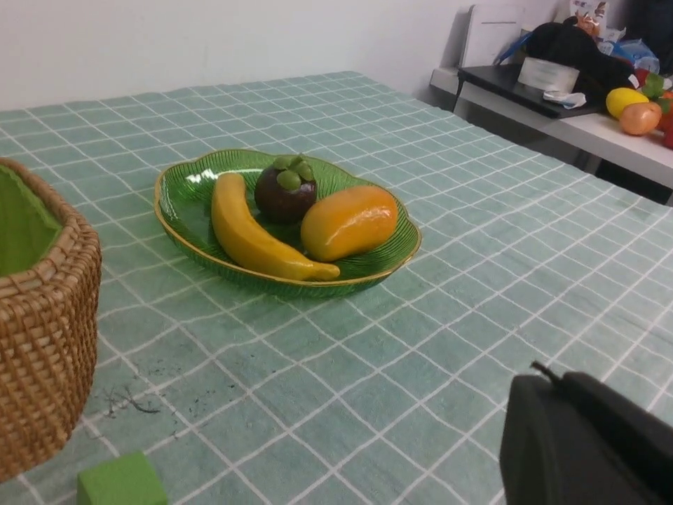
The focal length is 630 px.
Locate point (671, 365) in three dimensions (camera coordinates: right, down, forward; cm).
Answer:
(31.2, 10.6, 60.8)

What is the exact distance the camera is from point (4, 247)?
0.40 metres

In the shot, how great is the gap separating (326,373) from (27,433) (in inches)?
8.61

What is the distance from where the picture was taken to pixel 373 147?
95.3cm

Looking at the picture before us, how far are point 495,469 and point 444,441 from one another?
0.126ft

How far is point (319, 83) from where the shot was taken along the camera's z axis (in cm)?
117.9

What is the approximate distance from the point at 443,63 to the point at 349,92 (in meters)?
0.52

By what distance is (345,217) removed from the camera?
58.2cm

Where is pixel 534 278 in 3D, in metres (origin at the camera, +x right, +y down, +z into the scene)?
(0.214, 0.029, 0.699)

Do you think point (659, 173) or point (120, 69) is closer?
point (120, 69)

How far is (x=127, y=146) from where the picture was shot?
2.492 feet

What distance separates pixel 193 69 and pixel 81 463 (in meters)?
0.74

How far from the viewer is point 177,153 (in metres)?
0.78

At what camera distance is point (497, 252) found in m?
0.73

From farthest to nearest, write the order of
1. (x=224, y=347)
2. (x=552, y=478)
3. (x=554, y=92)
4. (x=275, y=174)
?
1. (x=554, y=92)
2. (x=275, y=174)
3. (x=224, y=347)
4. (x=552, y=478)

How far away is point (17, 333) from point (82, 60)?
62.7cm

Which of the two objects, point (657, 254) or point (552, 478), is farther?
point (657, 254)

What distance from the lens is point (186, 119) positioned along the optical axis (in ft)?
2.88

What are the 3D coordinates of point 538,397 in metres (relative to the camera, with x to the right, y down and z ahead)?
(0.032, 0.023, 0.103)

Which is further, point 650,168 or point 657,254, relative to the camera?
point 650,168

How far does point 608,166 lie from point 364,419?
1.13 metres

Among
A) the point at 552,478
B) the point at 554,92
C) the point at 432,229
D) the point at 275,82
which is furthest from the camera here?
the point at 554,92

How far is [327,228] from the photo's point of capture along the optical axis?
22.69 inches
